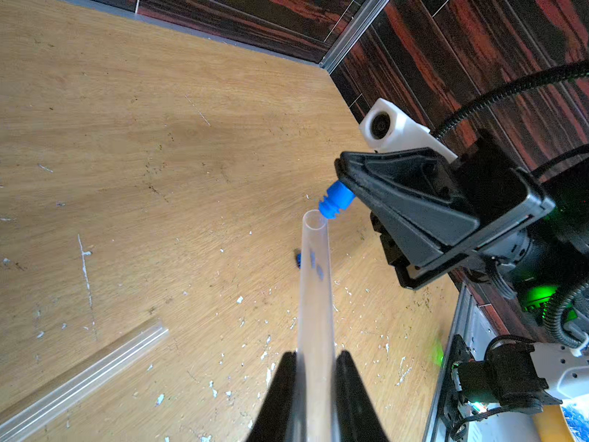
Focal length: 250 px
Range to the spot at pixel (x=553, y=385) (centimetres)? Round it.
I'd say 32 cm.
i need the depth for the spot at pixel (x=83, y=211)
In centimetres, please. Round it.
That's 24 cm.
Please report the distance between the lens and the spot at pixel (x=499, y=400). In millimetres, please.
Close to 373 mm.
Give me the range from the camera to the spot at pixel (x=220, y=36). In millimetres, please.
Approximately 487 mm.
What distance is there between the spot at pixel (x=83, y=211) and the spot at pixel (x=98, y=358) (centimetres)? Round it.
~12 cm
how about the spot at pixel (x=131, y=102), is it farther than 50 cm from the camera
no
